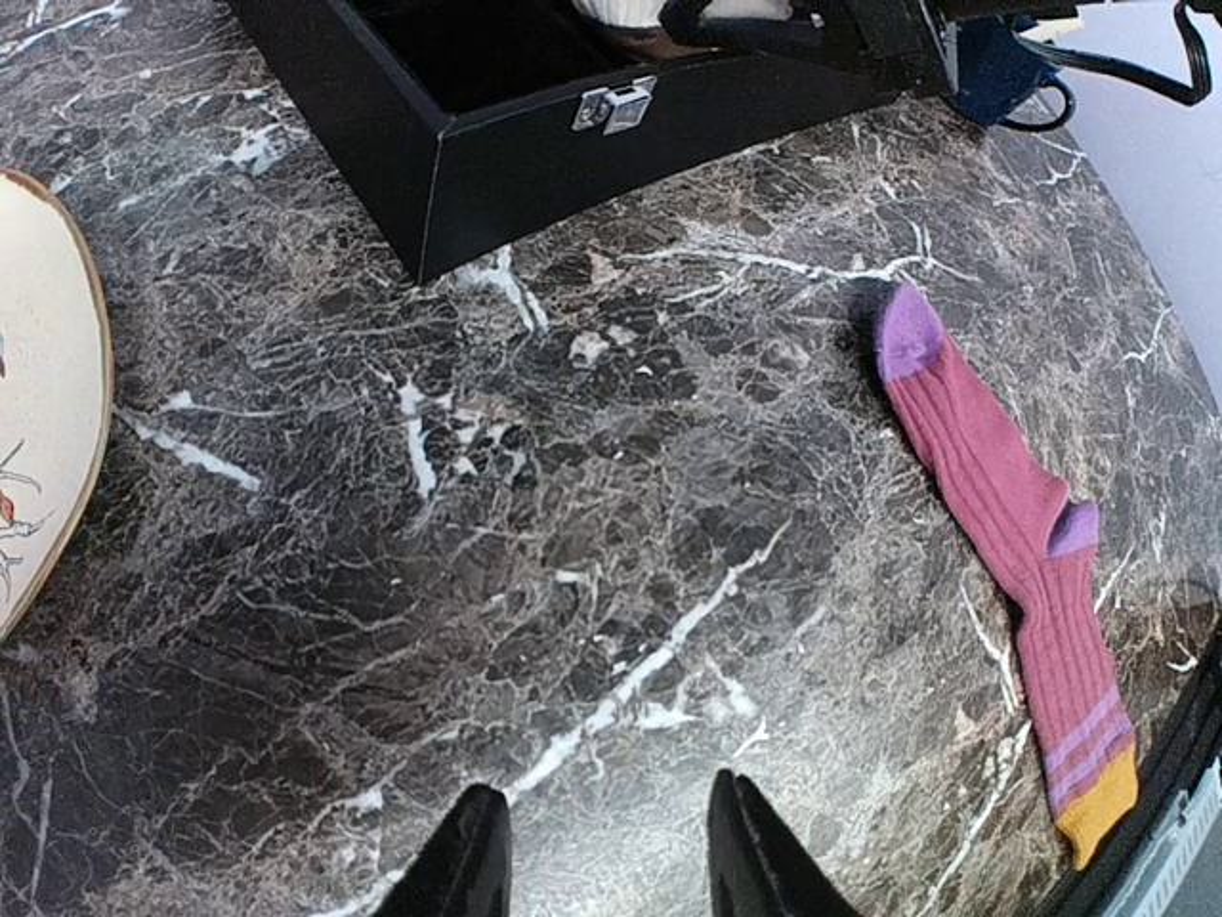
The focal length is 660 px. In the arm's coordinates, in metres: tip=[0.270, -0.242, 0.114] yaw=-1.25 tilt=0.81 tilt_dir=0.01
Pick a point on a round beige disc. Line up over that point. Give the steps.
Round beige disc: pixel (39, 381)
Going straight down, the gripper lands at: (498, 744)
Offset right in the picture ≈ -0.162 m
Offset up in the picture ≈ 0.099 m
Picture right, in the arm's axes = (cos(yaw), sin(yaw)) = (cos(-1.25), sin(-1.25)) = (0.315, -0.949)
Picture up, in the arm's axes = (-sin(yaw), cos(yaw)) = (0.949, 0.315)
Move = offset right × picture right + offset up × picture up = -0.162 × (0.315, -0.949) + 0.099 × (0.949, 0.315) = (0.043, 0.185) m
New position = tip + move = (0.270, -0.242) + (0.043, 0.185) = (0.313, -0.057) m
Length of the move = √(0.043² + 0.185²) = 0.190 m
Already lined up (within 0.02 m)? 0.190 ≥ 0.02, so no
